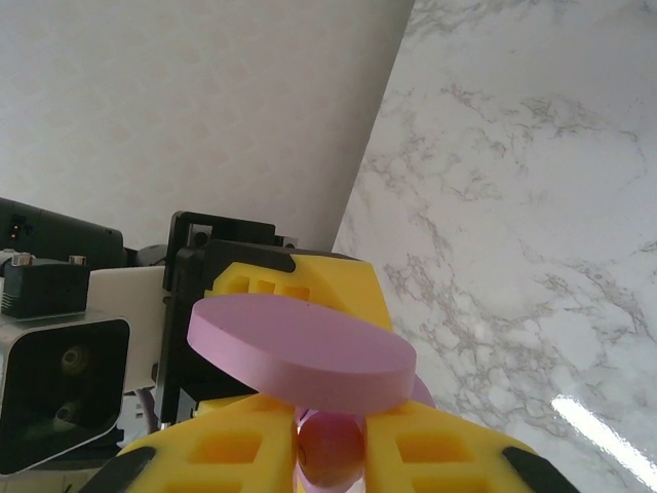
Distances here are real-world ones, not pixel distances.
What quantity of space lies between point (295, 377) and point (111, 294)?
0.113 metres

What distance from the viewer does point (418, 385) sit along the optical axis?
0.103 metres

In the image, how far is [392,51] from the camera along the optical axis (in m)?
0.723

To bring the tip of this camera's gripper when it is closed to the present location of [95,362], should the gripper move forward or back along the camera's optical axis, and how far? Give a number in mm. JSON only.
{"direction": "forward", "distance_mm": 38}

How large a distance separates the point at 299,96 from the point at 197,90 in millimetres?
166

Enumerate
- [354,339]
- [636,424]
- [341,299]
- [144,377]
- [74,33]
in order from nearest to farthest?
[354,339], [341,299], [144,377], [636,424], [74,33]

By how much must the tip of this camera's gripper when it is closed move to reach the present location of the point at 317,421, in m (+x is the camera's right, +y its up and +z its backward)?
(-0.003, -0.003, 0.002)

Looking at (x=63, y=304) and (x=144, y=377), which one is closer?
(x=63, y=304)

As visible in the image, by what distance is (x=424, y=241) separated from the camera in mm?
542

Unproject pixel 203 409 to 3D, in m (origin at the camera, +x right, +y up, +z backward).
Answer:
(-0.044, -0.057, -0.143)

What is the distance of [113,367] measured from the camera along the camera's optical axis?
0.451 feet

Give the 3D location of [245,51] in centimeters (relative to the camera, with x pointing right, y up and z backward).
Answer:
(-12.7, 30.3, -61.8)

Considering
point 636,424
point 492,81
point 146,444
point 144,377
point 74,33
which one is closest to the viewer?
point 146,444

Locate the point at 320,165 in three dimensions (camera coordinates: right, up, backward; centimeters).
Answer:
(-1.5, 15.5, -74.9)

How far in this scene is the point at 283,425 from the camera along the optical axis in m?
0.071

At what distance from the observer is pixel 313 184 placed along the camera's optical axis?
757 mm

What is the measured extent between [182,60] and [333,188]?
33.4 cm

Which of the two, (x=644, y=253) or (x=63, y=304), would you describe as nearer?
(x=63, y=304)

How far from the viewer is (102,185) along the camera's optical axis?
0.603 metres

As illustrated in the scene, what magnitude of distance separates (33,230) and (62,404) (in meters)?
0.104

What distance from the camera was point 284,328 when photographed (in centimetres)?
9.0

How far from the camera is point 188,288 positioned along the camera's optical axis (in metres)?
0.152

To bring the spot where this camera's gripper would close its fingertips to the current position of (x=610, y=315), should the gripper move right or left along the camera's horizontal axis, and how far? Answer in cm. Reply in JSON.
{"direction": "right", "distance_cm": 23.3}

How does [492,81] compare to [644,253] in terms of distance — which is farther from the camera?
[492,81]

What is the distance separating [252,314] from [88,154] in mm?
603

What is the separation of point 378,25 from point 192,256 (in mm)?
681

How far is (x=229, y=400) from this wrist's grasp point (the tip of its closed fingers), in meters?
0.070
